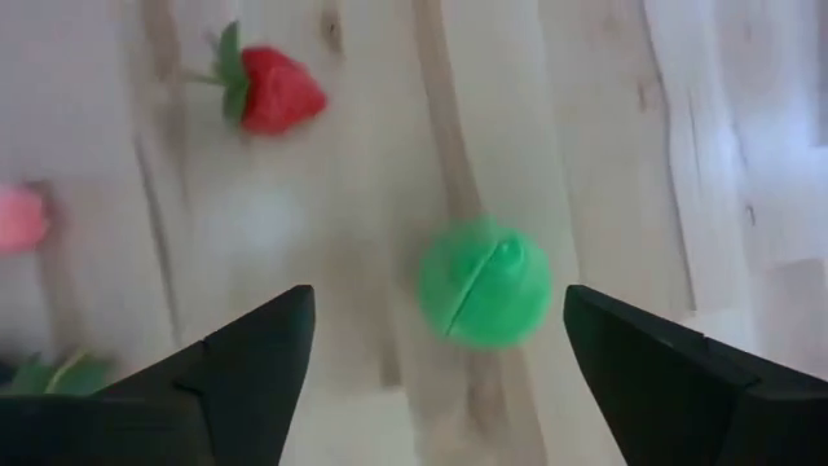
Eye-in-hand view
Question: Edge to edge, how wide is the green ball @ [484, 281]?
Answer: 5.5 centimeters

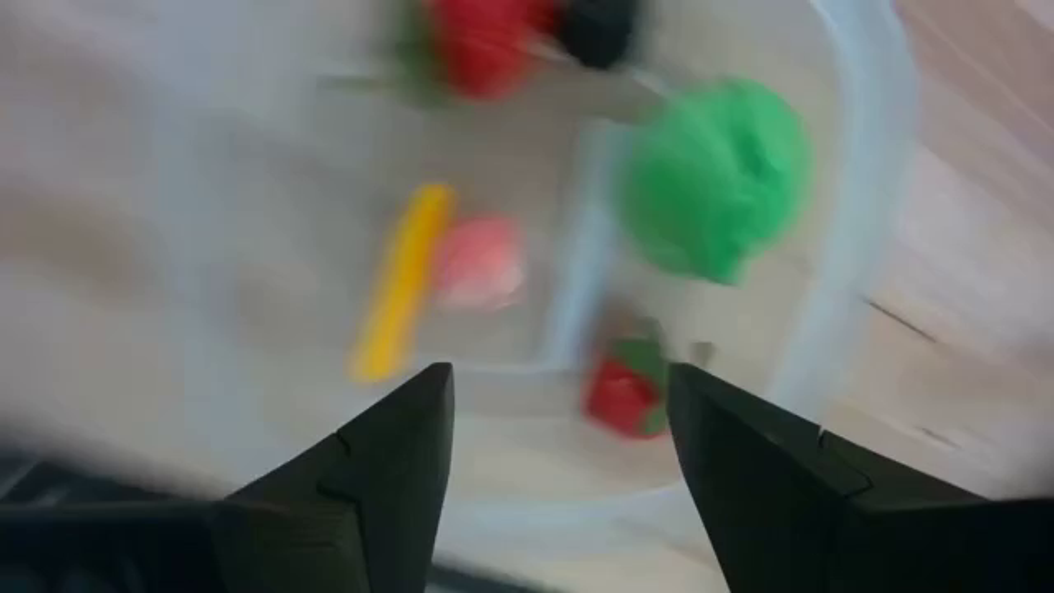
Question: Edge to edge, how wide is the yellow stick @ [401, 282]?
Answer: 1.7 centimeters

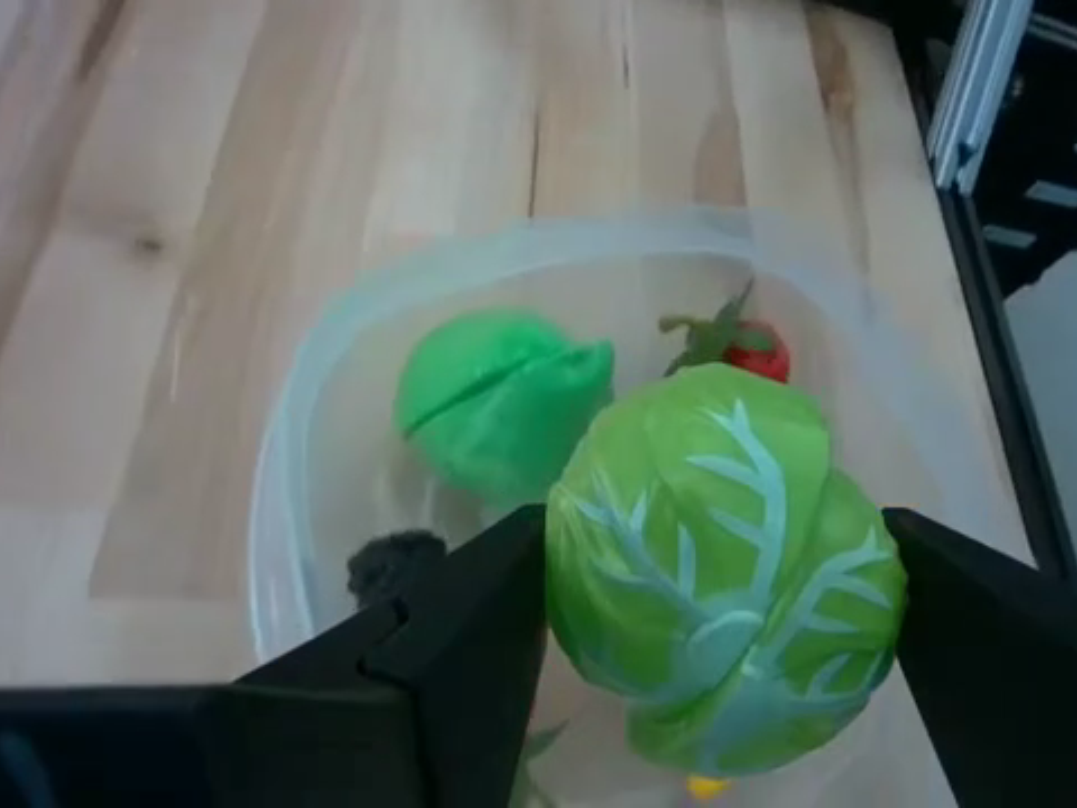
Question: Edge to edge, how wide is the green cabbage-like ball @ [723, 559]?
Answer: 4.4 centimeters

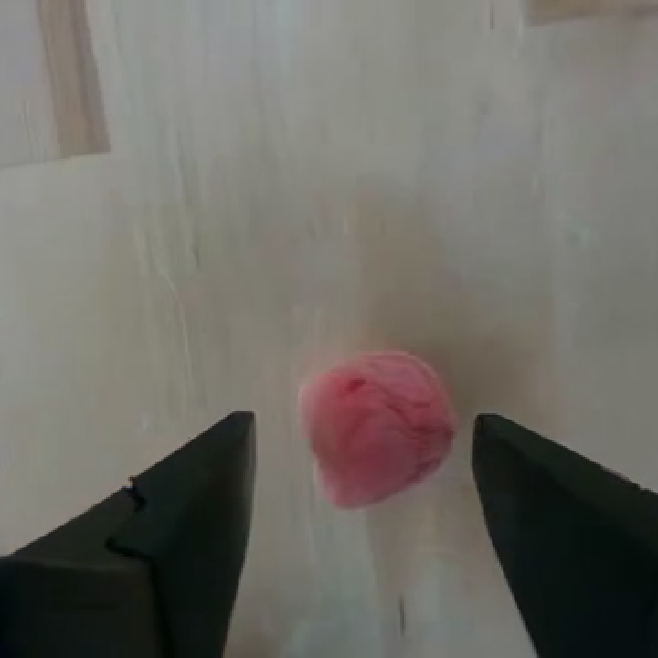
Question: Edge to edge, how wide is the small pink ball @ [375, 426]?
Answer: 2.6 centimeters

